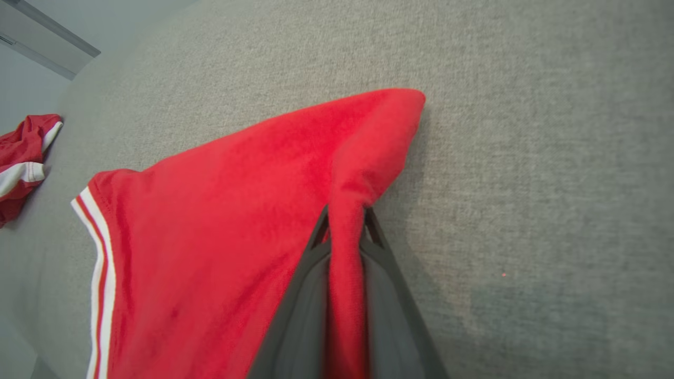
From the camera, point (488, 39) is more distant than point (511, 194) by 2.2 cm.
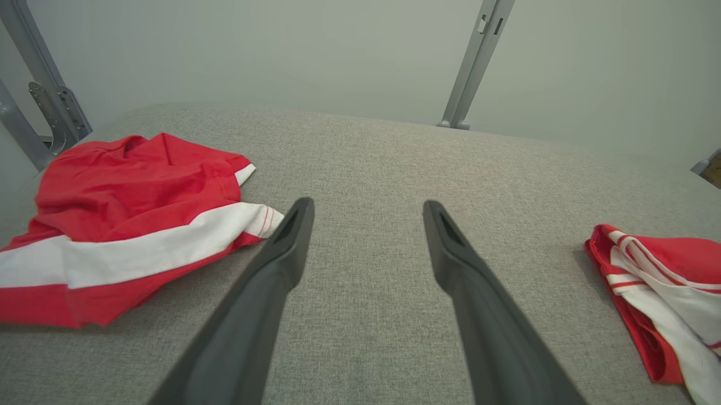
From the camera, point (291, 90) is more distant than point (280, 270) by 56.1 cm.
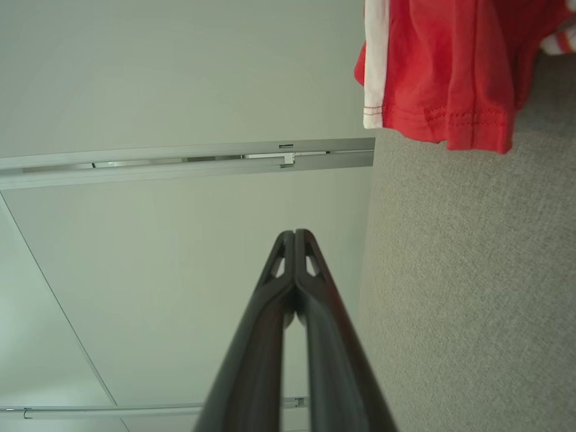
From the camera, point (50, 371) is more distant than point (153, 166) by 25.9 cm.
